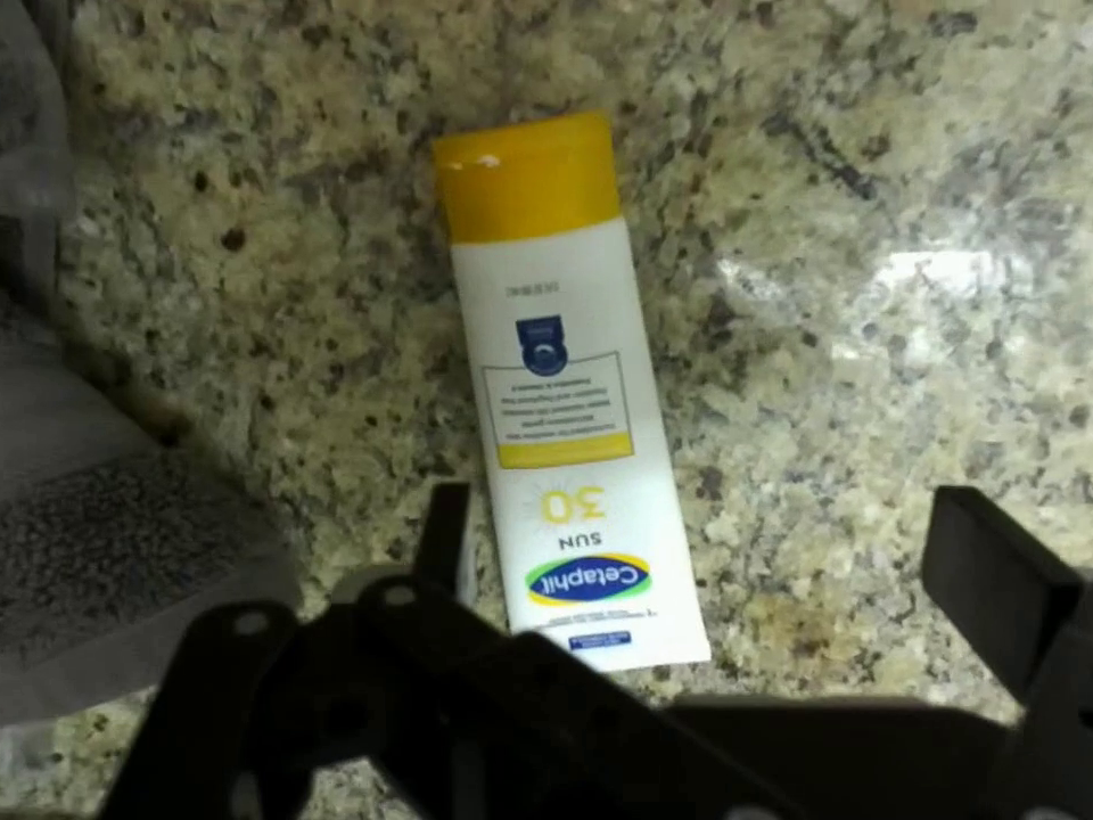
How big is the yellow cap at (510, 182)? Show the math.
Actual size ≈ 4.0 cm
Endpoints: (441, 195), (613, 165)
Size in the image = √((613 - 441)² + (195 - 165)²) = 175 px
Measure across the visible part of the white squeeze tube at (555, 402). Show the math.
Actual size ≈ 4.5 cm
Endpoints: (479, 417), (654, 383)
Size in the image = √((654 - 479)² + (417 - 383)²) = 178 px
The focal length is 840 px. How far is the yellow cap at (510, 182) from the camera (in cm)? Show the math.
Distance = focal length × actual size / size in the image = 840 × 4.0 / 175 = 19.2 cm
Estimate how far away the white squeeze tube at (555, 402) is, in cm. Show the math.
Distance = focal length × actual size / size in the image = 840 × 4.5 / 178 = 21.2 cm
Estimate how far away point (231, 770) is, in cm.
8.3
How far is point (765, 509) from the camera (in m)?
0.237
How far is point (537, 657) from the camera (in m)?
0.094
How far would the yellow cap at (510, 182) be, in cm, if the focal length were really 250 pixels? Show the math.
Distance = focal length × actual size / size in the image = 250 × 4.0 / 175 = 5.7 cm
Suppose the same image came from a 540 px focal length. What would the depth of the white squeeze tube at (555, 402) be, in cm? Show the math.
Distance = focal length × actual size / size in the image = 540 × 4.5 / 178 = 13.7 cm
